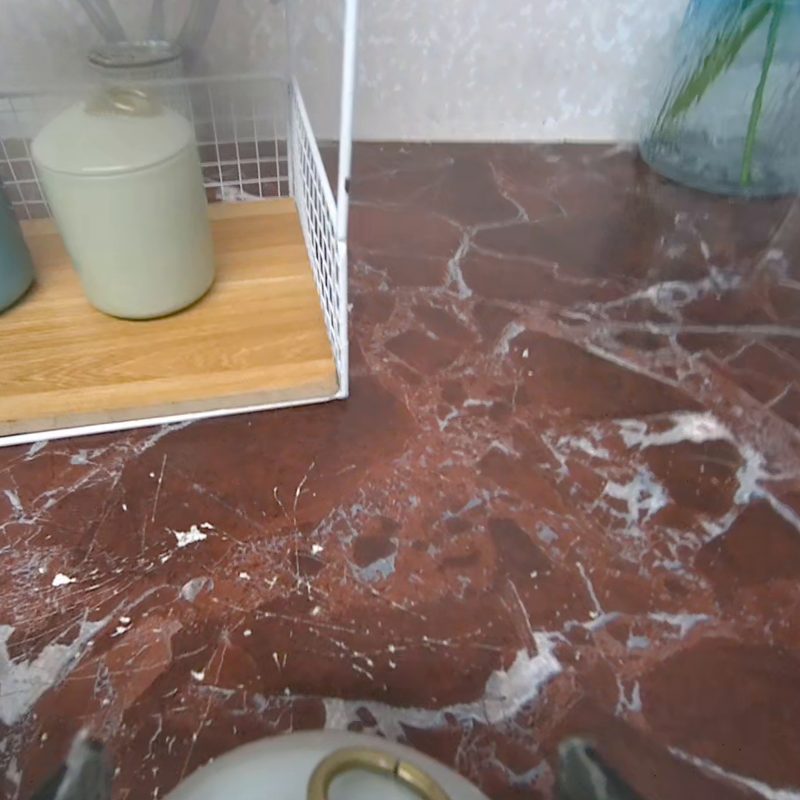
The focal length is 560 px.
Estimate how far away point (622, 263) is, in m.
0.359
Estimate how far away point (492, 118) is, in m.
0.510
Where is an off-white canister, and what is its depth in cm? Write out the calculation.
Position in the image: (118, 150)
Endpoints: (57, 226), (201, 181)
Span in pixels = √((201 - 57)² + (226 - 181)²) = 151 px
Real span ≈ 7.1 cm
Depth = focal length · real span / span in pixels = 560 · 7.1 / 151 = 26.3 cm
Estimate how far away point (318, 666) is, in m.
0.193
